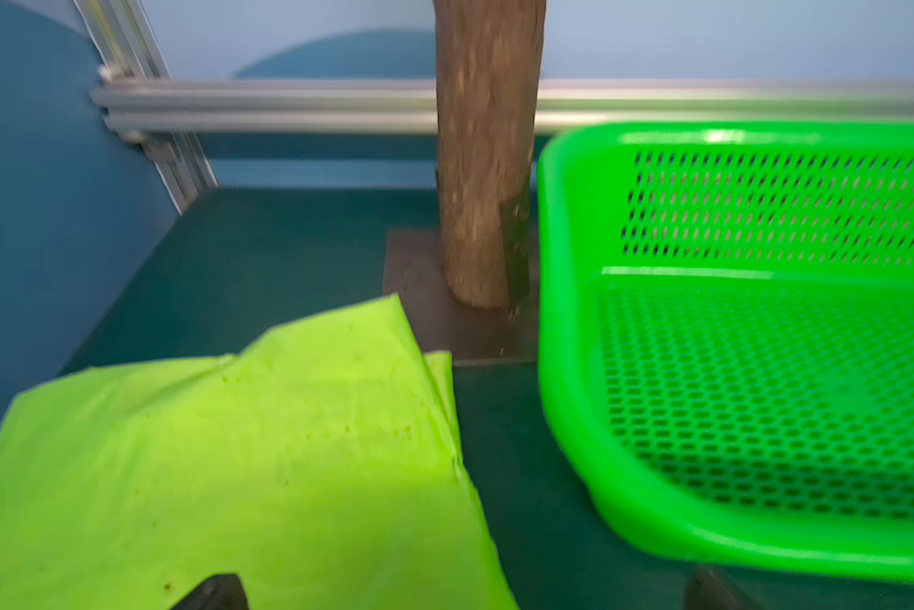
Relative to my fingers, the metal plate @ x=431, y=301 is on my left.
Ignoring sideways offset, the metal plate @ x=431, y=301 is ahead of the fingertips along the tool axis by 0.214 m.
